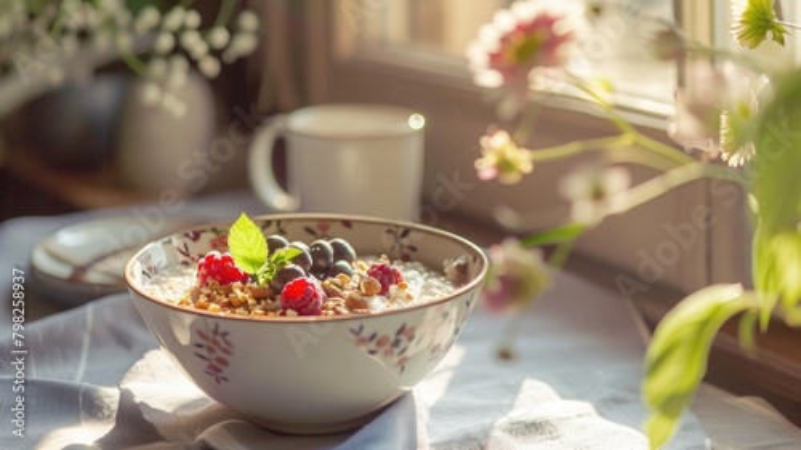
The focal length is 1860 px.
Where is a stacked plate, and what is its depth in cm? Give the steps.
Position in the image: (92, 257)
Edges: (36, 282), (189, 221)
Size in pixels = √((189 - 36)² + (282 - 221)²) = 165 px
Actual size ≈ 9.7 cm
Depth = focal length · actual size / size in pixels = 1860 · 9.7 / 165 = 109.3 cm
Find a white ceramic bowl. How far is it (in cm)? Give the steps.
Position in the image: (311, 346)
Edges: (157, 337), (468, 314)
Size in pixels = √((468 - 157)² + (337 - 314)²) = 312 px
Actual size ≈ 13.8 cm
Depth = focal length · actual size / size in pixels = 1860 · 13.8 / 312 = 82.3 cm
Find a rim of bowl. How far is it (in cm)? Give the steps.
Position in the image: (317, 319)
Edges: (125, 281), (487, 261)
Size in pixels = √((487 - 125)² + (281 - 261)²) = 363 px
Actual size ≈ 15.6 cm
Depth = focal length · actual size / size in pixels = 1860 · 15.6 / 363 = 79.9 cm
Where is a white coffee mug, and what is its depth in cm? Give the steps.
Position in the image: (343, 160)
Edges: (250, 160), (422, 160)
Size in pixels = 422 - 250 = 172 px
Actual size ≈ 10.3 cm
Depth = focal length · actual size / size in pixels = 1860 · 10.3 / 172 = 111.4 cm
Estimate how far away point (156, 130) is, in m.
1.275
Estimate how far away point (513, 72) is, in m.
0.660
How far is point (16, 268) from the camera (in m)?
1.096
